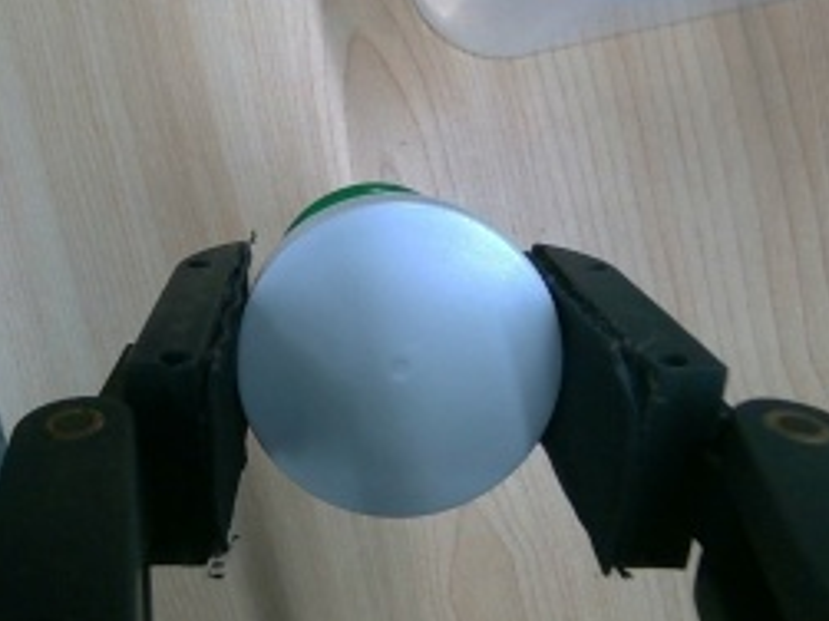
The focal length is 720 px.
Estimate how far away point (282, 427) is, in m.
0.085
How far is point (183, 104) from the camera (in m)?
0.212
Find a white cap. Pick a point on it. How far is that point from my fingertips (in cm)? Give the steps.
Where the fingertips would meet: pixel (381, 309), depth: about 11.2 cm
White cap: pixel (394, 358), depth: about 8.3 cm
Ahead = object depth - fingertip depth = 8.3 - 11.2 = -2.9 cm
Right of the fingertips: about -0.1 cm
Down from the fingertips: about 0.4 cm
Distance = sqrt(ahead^2 + right^2 + down^2) = sqrt((-2.9)^2 + (-0.1)^2 + 0.4^2) = 2.9 cm
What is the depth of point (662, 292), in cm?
22.2
